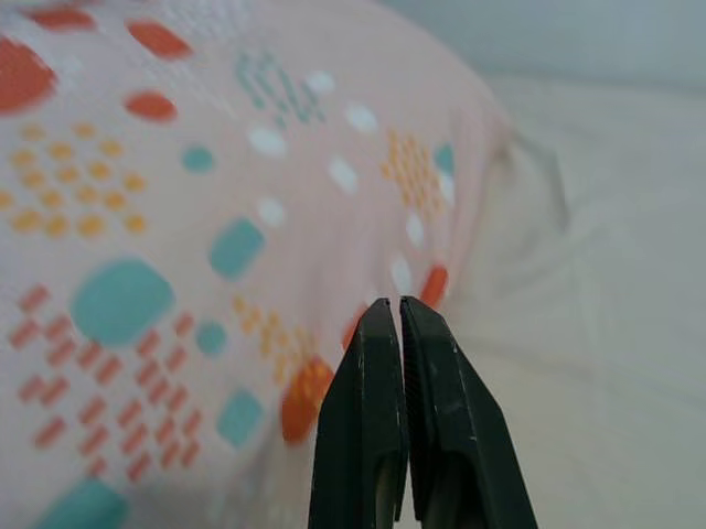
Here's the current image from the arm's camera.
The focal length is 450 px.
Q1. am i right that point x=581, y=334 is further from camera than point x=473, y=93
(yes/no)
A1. No

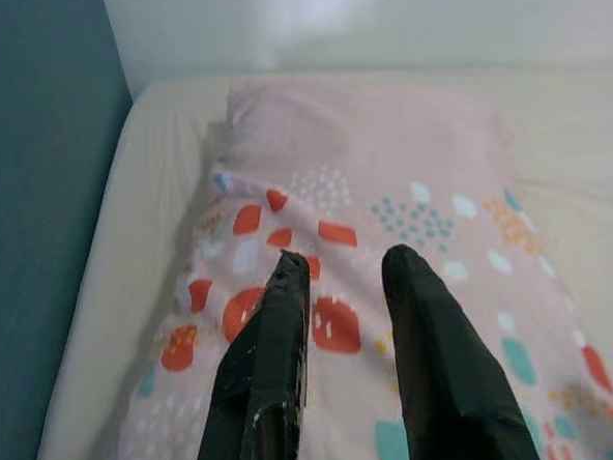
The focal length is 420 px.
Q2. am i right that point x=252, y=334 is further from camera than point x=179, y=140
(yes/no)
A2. No

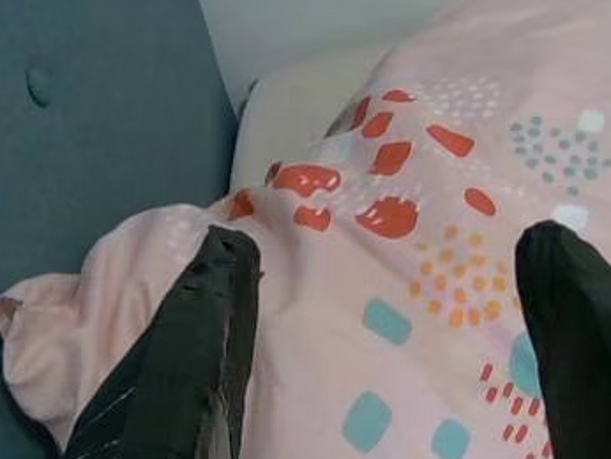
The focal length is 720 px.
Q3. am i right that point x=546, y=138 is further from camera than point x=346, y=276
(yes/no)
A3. Yes

